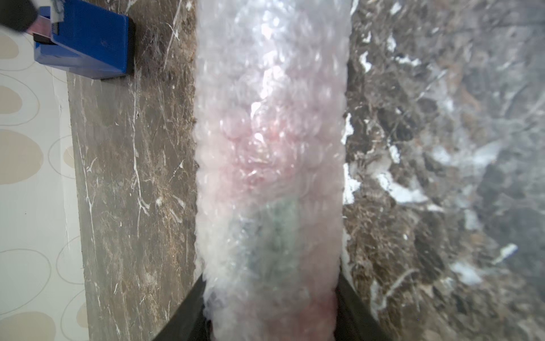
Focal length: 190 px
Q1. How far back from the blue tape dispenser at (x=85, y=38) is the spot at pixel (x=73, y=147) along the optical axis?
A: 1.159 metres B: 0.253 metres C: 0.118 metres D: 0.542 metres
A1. B: 0.253 metres

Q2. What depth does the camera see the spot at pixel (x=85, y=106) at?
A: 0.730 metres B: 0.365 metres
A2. B: 0.365 metres

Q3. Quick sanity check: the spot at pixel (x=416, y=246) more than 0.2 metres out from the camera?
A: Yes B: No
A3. B: No

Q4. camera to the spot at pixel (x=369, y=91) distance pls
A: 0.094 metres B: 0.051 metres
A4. A: 0.094 metres

